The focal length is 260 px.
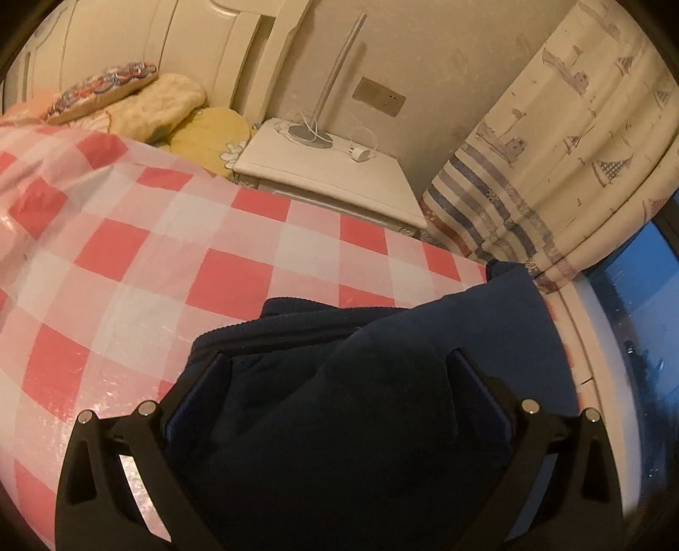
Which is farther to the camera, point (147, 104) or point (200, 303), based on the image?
point (147, 104)

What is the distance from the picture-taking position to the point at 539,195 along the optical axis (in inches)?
19.34

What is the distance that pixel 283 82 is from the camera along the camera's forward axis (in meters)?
0.68

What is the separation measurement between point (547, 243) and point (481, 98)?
0.68 m

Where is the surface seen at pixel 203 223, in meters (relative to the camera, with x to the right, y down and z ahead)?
(-0.119, -0.049, 0.206)

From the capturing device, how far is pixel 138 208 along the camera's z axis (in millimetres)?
182

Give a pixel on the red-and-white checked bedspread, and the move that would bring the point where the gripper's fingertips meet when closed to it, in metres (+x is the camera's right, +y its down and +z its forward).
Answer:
[127, 263], offset (-0.162, -0.047, 0.023)

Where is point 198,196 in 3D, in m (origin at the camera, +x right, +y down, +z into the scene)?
(-0.137, -0.081, 0.221)

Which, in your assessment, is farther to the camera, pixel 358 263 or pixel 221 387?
pixel 358 263

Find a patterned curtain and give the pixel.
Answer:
(573, 148)

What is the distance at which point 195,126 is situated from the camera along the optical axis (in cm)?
56.6

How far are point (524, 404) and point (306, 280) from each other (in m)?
0.18

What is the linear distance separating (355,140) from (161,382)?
37.85 inches

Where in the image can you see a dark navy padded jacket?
(382, 424)

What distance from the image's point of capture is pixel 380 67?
0.66 m

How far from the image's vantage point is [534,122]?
1.596ft

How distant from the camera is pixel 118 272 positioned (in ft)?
0.48

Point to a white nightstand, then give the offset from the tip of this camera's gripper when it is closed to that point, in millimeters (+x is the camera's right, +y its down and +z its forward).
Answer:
[340, 178], offset (4, -299, 522)

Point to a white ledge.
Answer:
(603,360)

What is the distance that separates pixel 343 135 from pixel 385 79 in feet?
0.88

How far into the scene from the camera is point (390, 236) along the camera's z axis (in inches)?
12.02

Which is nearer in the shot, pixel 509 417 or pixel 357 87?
pixel 509 417
